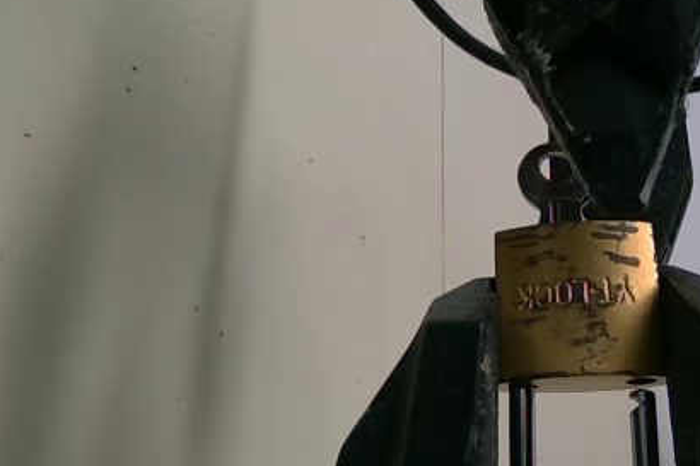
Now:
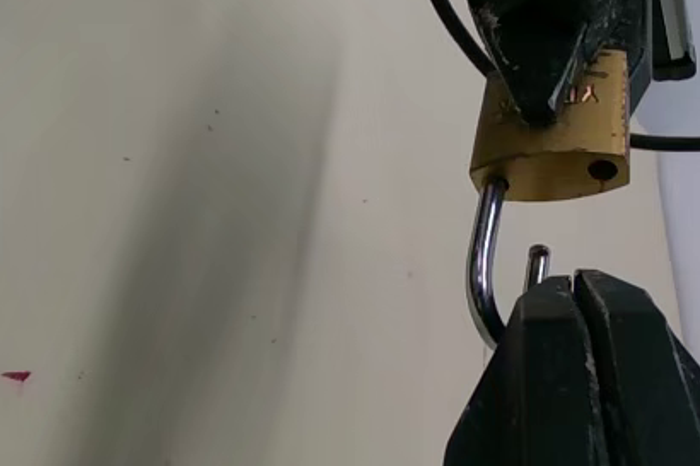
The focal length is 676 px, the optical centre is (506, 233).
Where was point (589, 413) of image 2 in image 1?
on the gripper
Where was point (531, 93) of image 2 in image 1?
moved
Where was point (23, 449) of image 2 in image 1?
out of view
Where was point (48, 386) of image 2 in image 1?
out of view
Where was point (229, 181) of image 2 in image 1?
[150, 154]
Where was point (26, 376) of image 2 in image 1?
out of view
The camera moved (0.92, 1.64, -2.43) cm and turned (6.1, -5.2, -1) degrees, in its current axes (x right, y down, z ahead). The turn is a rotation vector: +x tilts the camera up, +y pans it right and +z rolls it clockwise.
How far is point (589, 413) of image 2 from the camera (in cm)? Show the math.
Same point in image 1: it moves with the camera, so can't triangulate
Estimated depth ≈ 6.5 cm
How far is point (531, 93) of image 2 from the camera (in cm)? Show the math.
Same point in image 1: it moved, so can't triangulate
Estimated depth ≈ 11.0 cm
